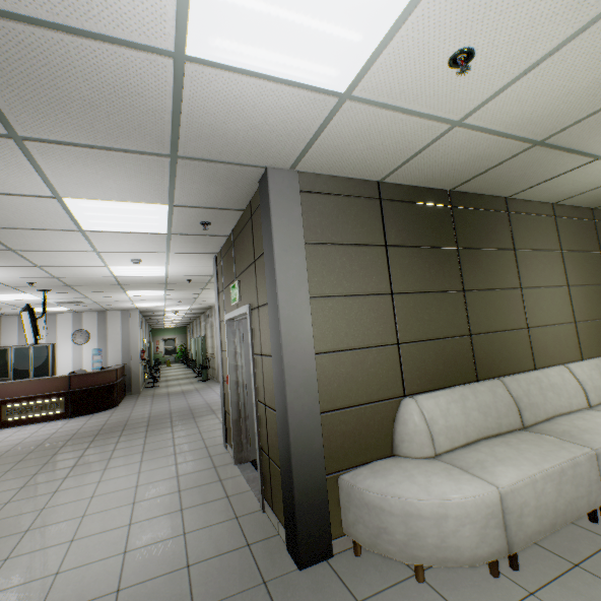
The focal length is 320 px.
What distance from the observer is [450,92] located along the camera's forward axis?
6.91 feet

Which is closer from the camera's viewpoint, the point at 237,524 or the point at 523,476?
the point at 523,476

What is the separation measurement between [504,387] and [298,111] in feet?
11.1

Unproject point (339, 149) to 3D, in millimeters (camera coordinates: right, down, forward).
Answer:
(329, -1268, 2682)

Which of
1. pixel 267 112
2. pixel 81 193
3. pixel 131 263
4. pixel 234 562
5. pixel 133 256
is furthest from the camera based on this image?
pixel 131 263

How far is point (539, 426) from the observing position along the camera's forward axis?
337 centimetres

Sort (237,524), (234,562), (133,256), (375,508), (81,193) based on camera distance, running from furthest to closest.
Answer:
1. (133,256)
2. (237,524)
3. (81,193)
4. (234,562)
5. (375,508)

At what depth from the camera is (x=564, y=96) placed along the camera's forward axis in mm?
2243

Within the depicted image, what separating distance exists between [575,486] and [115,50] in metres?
4.29

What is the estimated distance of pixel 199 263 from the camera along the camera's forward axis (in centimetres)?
626

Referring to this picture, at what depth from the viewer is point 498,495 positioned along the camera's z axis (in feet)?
7.64

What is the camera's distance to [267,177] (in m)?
2.87

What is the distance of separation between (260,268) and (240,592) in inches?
102

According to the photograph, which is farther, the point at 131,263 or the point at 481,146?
the point at 131,263

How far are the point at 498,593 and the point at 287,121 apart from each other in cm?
348

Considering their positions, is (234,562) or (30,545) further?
(30,545)

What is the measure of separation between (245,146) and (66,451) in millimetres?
6712

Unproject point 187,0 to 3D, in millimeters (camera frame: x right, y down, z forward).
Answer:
(-500, -1330, 1403)

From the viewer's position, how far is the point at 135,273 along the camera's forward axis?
6.65 metres

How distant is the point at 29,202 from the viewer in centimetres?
316

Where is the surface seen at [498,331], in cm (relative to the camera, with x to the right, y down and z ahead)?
(232, 35, 379)

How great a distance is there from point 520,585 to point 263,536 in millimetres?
1995

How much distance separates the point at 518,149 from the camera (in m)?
2.93
